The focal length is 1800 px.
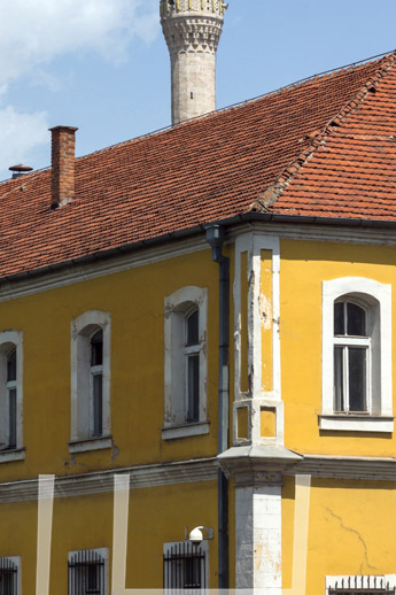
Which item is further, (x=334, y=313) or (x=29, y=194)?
(x=29, y=194)

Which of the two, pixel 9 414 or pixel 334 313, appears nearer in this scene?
pixel 334 313

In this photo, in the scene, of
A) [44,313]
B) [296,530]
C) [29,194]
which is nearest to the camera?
[296,530]

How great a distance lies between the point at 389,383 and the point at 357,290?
1.32 m

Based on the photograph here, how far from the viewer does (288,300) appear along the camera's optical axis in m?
23.6

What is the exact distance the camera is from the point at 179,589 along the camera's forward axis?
80.0 feet

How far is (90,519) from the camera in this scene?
2645 centimetres

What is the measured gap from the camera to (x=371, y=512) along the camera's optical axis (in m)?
23.7

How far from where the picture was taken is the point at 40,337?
28175mm

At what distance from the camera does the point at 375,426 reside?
24.0m

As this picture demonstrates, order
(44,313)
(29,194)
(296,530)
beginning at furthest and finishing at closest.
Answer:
1. (29,194)
2. (44,313)
3. (296,530)

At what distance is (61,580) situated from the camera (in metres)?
26.9

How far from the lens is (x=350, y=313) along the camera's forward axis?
24224mm

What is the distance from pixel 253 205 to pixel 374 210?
179 centimetres

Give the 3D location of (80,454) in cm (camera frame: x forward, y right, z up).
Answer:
(2690, -175, -234)

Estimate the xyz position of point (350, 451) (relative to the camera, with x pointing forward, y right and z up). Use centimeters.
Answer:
(2374, 200, -202)

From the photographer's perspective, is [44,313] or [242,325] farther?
[44,313]

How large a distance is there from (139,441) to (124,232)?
10.5ft

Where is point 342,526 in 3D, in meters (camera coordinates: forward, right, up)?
(23.46, 1.87, -2.96)

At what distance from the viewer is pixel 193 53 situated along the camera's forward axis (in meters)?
68.6

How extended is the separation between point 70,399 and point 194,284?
3634 mm

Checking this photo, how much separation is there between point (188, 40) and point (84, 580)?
146 feet

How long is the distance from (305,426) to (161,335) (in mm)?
2838
